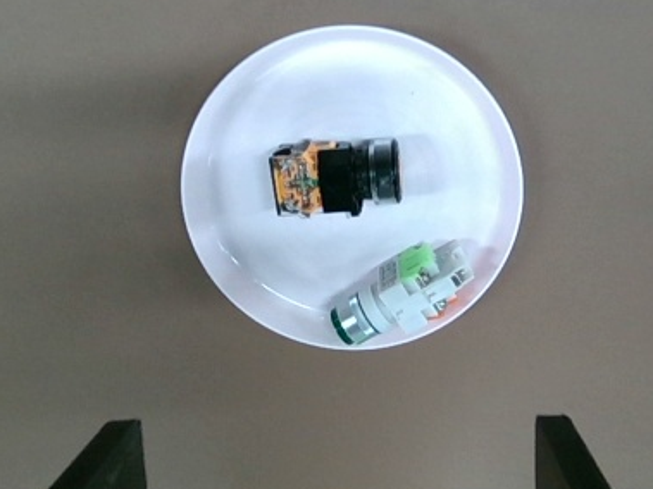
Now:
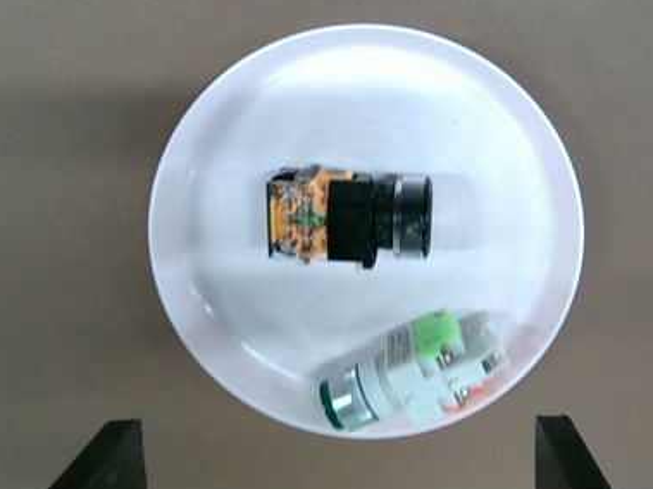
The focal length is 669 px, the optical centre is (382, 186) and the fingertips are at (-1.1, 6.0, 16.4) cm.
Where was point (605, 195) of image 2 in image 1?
[538, 138]
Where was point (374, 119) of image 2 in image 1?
[348, 98]
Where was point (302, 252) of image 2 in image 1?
[303, 209]
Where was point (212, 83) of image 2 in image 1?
[218, 85]
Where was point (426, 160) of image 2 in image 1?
[392, 126]
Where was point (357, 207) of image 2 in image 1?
[341, 169]
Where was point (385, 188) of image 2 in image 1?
[361, 152]
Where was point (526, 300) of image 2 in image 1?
[485, 228]
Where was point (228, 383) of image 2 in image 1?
[258, 317]
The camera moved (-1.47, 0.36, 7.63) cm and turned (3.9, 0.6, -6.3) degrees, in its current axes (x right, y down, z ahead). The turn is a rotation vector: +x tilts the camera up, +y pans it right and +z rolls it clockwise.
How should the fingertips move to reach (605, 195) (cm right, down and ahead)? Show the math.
Match in image 1: (538, 138)
Lens distortion: small
With the camera's turn undone = (538, 138) rotated by (-3.9, -0.6, 6.3) degrees = (532, 201)
Disparity in x = 532 − 605 = -73 px
Pixels from centre = 532 − 382 = 150 px
Depth = (focal length × move right − pixels from centre × move ahead) / disparity = (669 × (-1.47) − 150 × 7.63) / (-73) = (-983.43 − 1144.5) / (-73) = -2127.93 / (-73) = 29.1 cm
Right of the camera = (x − centre x) × depth / focal length = (605 − 382) × 29.1 / 669 = 9.7 cm
Down from the camera = (y − centre y) × depth / focal length = (195 − 186) × 29.1 / 669 = 0.4 cm
From the fingertips = (right, down, depth) − fingertips = (9.7, 0.4, 29.1) − (-1.1, 6.0, 16.4) = (10.8, -5.6, 12.7) cm
Between the fingers? no
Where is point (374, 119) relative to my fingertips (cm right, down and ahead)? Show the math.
Match in image 1: (348, 98)
Lens distortion: small
With the camera's turn undone = (348, 98) rotated by (-3.9, -0.6, 6.3) degrees = (349, 140)
Disparity in x = 349 − 374 = -25 px
Pixels from centre = 349 − 382 = -33 px
Depth = (focal length × move right − pixels from centre × move ahead) / disparity = (669 × (-1.47) − (-33) × 7.63) / (-25) = (-983.43 − (-251.79)) / (-25) = -731.64 / (-25) = 29.3 cm
Right of the camera = (x − centre x) × depth / focal length = (374 − 382) × 29.3 / 669 = -0.4 cm
Down from the camera = (y − centre y) × depth / focal length = (119 − 186) × 29.3 / 669 = -2.9 cm
From the fingertips = (right, down, depth) − fingertips = (-0.4, -2.9, 29.3) − (-1.1, 6.0, 16.4) = (0.7, -8.9, 12.9) cm
Between the fingers? no
